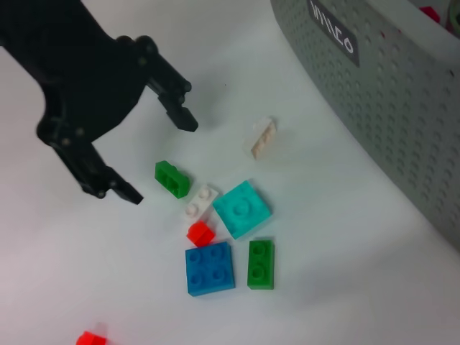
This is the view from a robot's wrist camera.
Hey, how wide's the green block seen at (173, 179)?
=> 18mm
